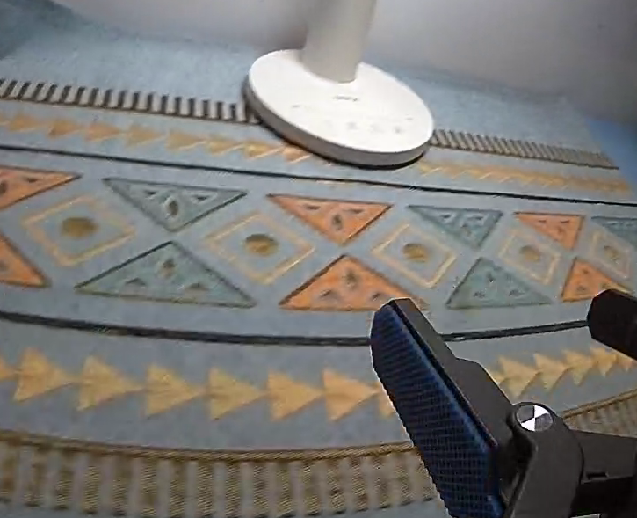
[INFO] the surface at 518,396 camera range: 27.4 centimeters.
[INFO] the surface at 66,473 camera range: 17.6 centimeters.
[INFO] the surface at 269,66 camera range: 42.1 centimeters.
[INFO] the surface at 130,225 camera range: 27.5 centimeters.
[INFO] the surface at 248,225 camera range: 30.4 centimeters.
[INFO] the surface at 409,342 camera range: 10.7 centimeters.
